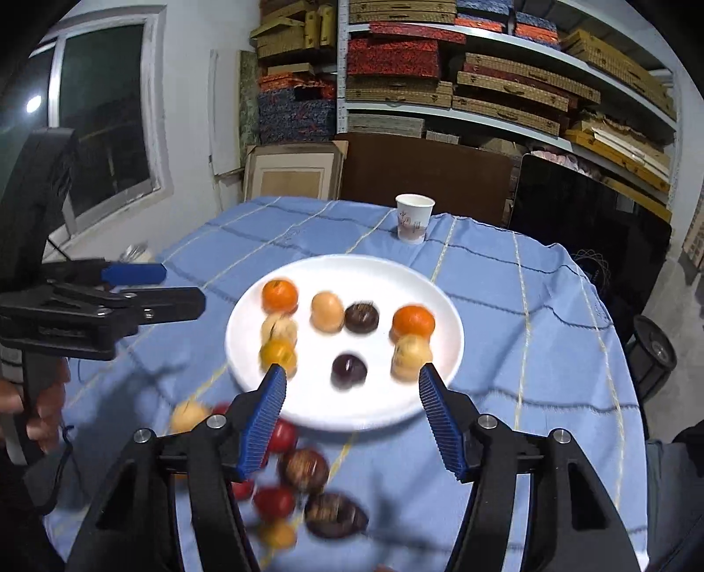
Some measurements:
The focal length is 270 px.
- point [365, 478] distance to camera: 0.19 m.
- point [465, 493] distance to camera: 0.17 m.
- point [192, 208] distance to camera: 1.29 m.
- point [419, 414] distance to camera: 0.24 m.
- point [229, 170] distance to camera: 1.41 m.
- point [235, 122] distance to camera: 1.28 m.
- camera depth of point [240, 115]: 1.28 m.
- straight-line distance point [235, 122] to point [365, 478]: 1.80 m.
